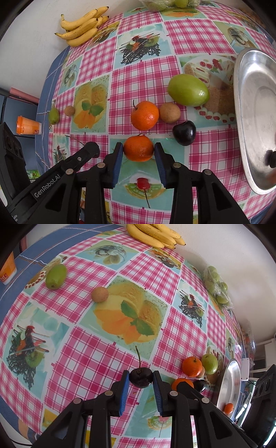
which is deeper pixel x=200, y=42 or the dark plum seen at x=184, y=130
Answer:
Pixel x=200, y=42
Is it more than 6 cm from the camera to the orange mandarin seen at x=138, y=148? Yes or no?
Answer:
Yes
What distance separates the brown kiwi-like fruit seen at x=169, y=112 from the camera?
Answer:
Approximately 12.0 cm
In this picture, how far from the camera is the green mango seen at x=188, y=90?
Answer:
Approximately 10.4 cm
What margin of depth does pixel x=139, y=46 have over pixel x=191, y=189?
Answer:
Approximately 13.3 cm
Depth reading at pixel x=173, y=120?
Answer:
Approximately 12.0 cm
